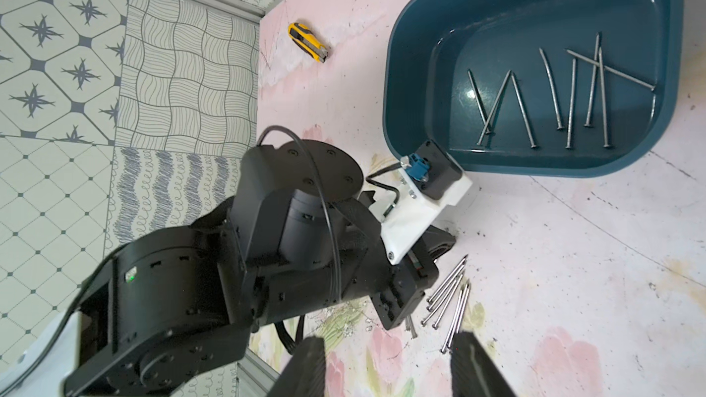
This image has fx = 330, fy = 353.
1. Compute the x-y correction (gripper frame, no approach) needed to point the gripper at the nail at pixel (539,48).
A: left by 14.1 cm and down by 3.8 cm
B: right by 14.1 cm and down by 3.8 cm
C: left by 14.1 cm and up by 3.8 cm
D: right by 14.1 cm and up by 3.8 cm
D
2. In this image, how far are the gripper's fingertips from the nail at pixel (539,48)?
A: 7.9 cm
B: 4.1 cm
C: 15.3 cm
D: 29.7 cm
D
